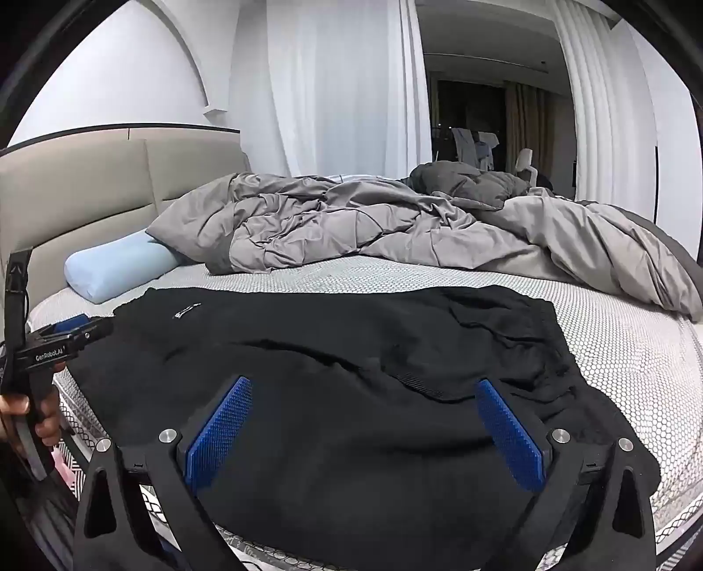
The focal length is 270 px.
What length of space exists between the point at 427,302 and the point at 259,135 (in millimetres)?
2385

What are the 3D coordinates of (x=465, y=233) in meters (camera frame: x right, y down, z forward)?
(0.279, -0.169, 0.654)

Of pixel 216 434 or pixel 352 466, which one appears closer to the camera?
pixel 216 434

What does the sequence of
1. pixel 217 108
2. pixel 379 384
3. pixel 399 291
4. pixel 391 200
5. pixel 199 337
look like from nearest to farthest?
pixel 379 384, pixel 199 337, pixel 399 291, pixel 391 200, pixel 217 108

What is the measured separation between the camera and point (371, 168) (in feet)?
6.849

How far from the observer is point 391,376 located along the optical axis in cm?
24.3

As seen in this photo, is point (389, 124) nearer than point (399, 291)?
No

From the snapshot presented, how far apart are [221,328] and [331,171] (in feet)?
6.961

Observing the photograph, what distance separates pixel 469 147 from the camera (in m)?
3.469

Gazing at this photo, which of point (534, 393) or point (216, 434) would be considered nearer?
point (216, 434)

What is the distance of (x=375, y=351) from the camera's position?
29.4 cm

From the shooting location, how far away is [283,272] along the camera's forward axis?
688 millimetres

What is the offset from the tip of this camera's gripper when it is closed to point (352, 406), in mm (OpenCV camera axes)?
(-6, 53, 81)

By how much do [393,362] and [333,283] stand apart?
0.351m

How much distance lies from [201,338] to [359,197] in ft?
2.295

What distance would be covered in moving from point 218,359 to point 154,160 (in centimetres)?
161.6

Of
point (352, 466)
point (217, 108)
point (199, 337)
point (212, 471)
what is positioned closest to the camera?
point (212, 471)

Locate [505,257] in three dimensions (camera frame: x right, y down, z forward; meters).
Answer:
(0.360, -0.100, 0.589)

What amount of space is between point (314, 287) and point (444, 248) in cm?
34.3

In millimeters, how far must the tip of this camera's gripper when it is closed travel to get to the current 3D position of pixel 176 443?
90

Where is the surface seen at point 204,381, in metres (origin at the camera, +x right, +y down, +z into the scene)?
(-0.169, 0.092, 0.253)

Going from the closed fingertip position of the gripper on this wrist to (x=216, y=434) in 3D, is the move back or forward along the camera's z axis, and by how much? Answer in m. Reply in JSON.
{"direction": "back", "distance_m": 0.052}

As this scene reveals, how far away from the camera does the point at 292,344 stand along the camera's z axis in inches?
11.98

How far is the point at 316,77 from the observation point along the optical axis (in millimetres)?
1705

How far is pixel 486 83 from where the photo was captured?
338.7cm

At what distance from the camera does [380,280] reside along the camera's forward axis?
0.586 metres

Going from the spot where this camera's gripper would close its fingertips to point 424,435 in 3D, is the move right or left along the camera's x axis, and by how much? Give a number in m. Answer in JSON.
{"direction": "right", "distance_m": 0.047}
